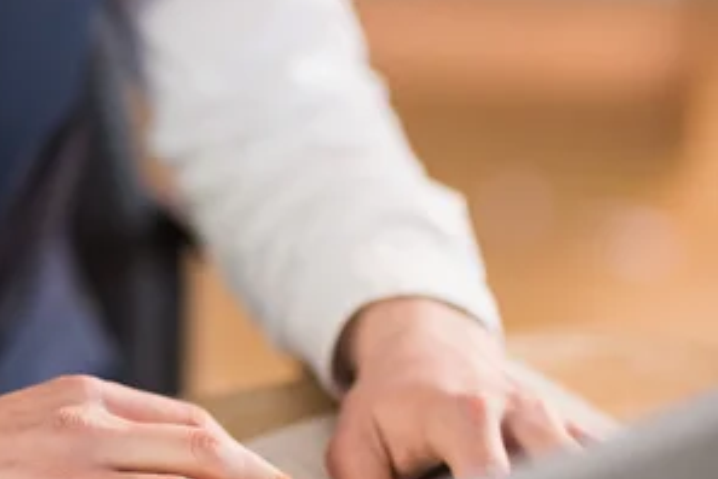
The shirt sleeve at (271, 27) is at a depth of 1.41m.
